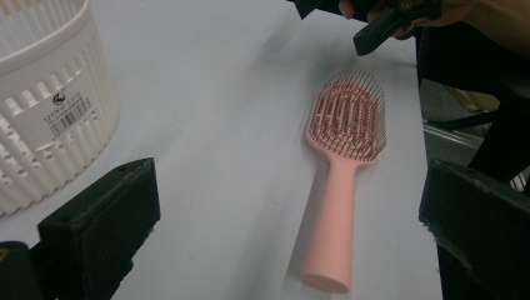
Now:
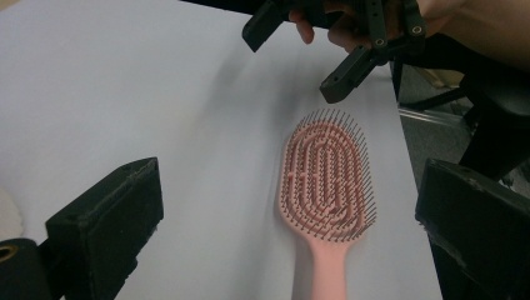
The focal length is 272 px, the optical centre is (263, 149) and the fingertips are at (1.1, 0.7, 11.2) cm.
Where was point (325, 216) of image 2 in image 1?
[343, 143]
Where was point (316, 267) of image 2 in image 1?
[331, 174]
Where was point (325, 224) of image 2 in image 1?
[343, 147]
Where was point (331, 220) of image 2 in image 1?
[348, 146]
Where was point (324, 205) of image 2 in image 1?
[344, 136]
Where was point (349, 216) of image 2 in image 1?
[363, 146]
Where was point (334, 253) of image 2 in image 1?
[347, 164]
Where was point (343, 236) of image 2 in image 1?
[356, 157]
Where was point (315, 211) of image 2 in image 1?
[336, 139]
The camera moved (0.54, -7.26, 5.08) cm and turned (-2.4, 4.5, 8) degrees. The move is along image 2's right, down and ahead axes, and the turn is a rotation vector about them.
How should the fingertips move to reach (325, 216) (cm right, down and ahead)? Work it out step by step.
In image 1: (343, 143)
Lens distortion: small
Corrected for the turn = (343, 143) rotated by (2.4, -4.5, -8) degrees = (318, 122)
Shift in y = 122 - 216 = -94 px
Pixels from centre = 122 - 149 = -27 px
Depth = (focal length * move down - pixels from centre * move ahead) / shift = (272 * (-7.26) - (-27) * 5.08) / (-94) = (-1974.72 - (-137.16)) / (-94) = -1837.56 / (-94) = 19.5 cm
Right of the camera = (x - centre x) * depth / focal length = (325 - 263) * 19.5 / 272 = 4.4 cm
Down from the camera = (y - centre y) * depth / focal length = (216 - 149) * 19.5 / 272 = 4.8 cm
Offset = (right, down, depth) - fingertips = (4.4, 4.8, 19.5) - (1.1, 0.7, 11.2) = (3.3, 4.1, 8.3) cm
Is that point where the fingertips would close? no
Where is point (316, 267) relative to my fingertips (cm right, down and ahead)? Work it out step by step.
In image 1: (331, 174)
Lens distortion: small
Corrected for the turn = (331, 174) rotated by (2.4, -4.5, -8) degrees = (311, 154)
Shift in y = 154 - 267 = -113 px
Pixels from centre = 154 - 149 = 5 px
Depth = (focal length * move down - pixels from centre * move ahead) / shift = (272 * (-7.26) - 5 * 5.08) / (-113) = (-1974.72 - 25.4) / (-113) = -2000.12 / (-113) = 17.7 cm
Right of the camera = (x - centre x) * depth / focal length = (316 - 263) * 17.7 / 272 = 3.4 cm
Down from the camera = (y - centre y) * depth / focal length = (267 - 149) * 17.7 / 272 = 7.7 cm
Offset = (right, down, depth) - fingertips = (3.4, 7.7, 17.7) - (1.1, 0.7, 11.2) = (2.3, 7.0, 6.5) cm
Is that point where the fingertips would close? no
